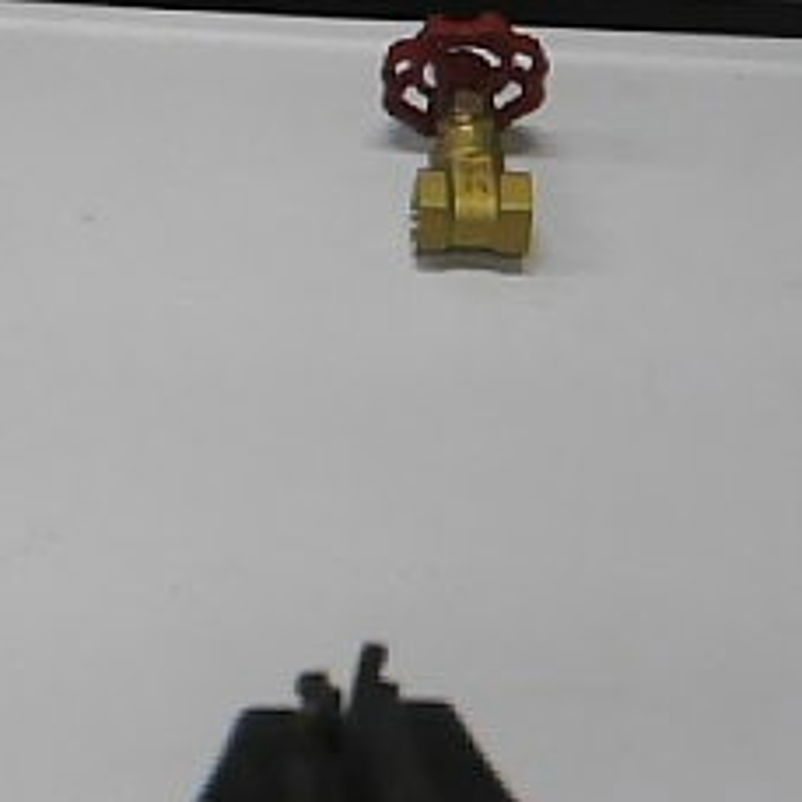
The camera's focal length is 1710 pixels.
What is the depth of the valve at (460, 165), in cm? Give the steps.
Actual size ≈ 7.5 cm
Edge pixels: (456, 259), (468, 17)
Apparent size = √((468 − 456)² + (259 − 17)²) = 242 px
Distance from the camera = focal length × actual size / apparent size = 1710 × 7.5 / 242 = 53.0 cm
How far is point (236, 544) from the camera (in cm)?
42.9
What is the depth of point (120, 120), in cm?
55.1
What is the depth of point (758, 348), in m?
0.491
